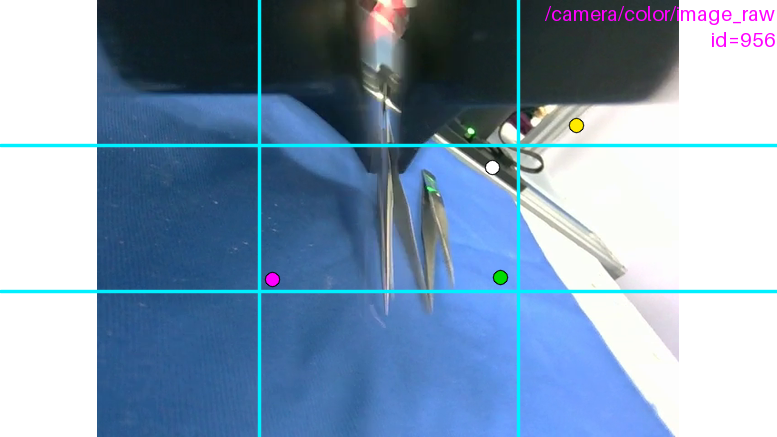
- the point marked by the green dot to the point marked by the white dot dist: 21.4 cm
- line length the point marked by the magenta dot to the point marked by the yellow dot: 70.5 cm
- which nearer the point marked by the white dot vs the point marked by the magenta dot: The point marked by the magenta dot
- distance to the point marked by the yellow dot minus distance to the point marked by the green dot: 47.3 cm
